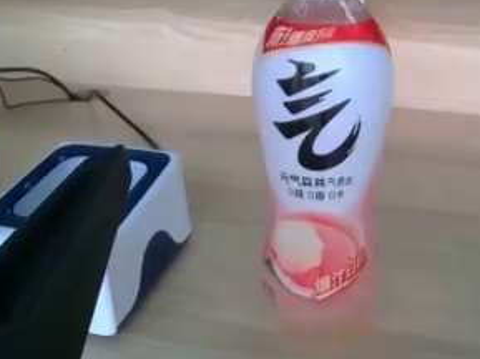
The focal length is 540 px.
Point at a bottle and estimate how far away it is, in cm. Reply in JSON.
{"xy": [323, 65], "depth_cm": 21.8}
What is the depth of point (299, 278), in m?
0.273
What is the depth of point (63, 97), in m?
0.670
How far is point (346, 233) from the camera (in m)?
0.264
